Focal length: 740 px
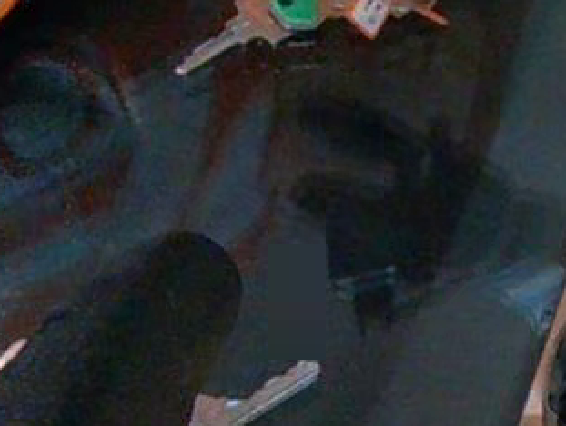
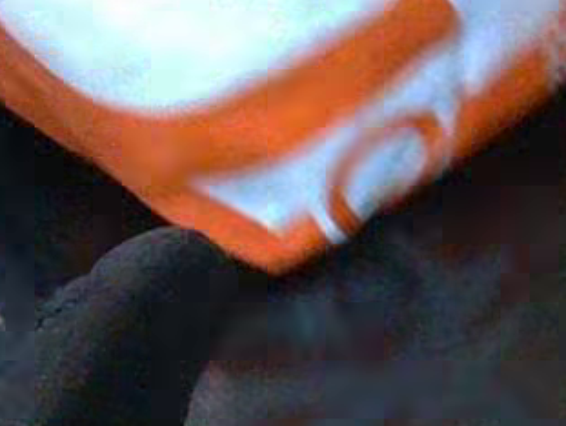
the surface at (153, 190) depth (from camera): 27.7 cm
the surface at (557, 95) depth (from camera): 33.9 cm
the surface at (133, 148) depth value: 26.2 cm
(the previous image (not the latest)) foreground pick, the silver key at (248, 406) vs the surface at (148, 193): the silver key at (248, 406)
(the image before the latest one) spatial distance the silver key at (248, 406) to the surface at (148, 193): 7.4 cm
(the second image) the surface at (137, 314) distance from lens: 7.8 cm
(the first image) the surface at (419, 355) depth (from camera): 20.3 cm
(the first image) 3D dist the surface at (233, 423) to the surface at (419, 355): 5.3 cm
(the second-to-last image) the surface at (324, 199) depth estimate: 22.7 cm
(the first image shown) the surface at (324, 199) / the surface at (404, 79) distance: 5.3 cm
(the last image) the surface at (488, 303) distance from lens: 27.0 cm
